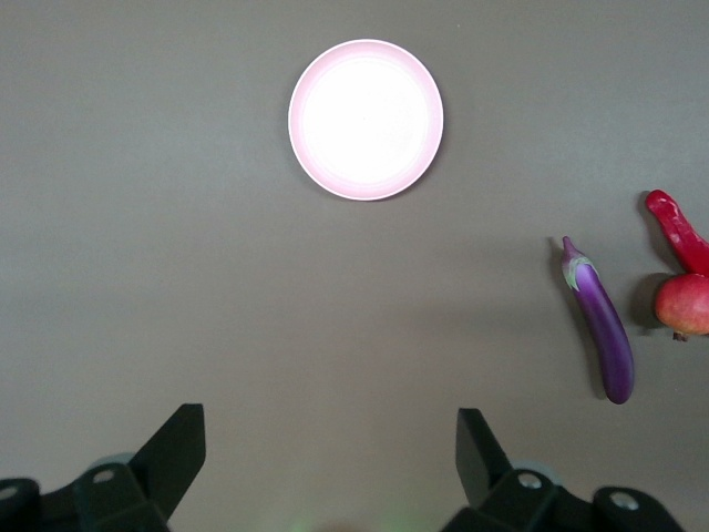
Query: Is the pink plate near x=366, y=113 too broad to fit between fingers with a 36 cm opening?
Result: No.
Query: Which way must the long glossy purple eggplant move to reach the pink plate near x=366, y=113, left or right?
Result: left
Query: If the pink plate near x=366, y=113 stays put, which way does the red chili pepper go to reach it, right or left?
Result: left
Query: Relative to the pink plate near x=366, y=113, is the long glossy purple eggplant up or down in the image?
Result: down
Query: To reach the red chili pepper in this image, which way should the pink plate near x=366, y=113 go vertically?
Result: down
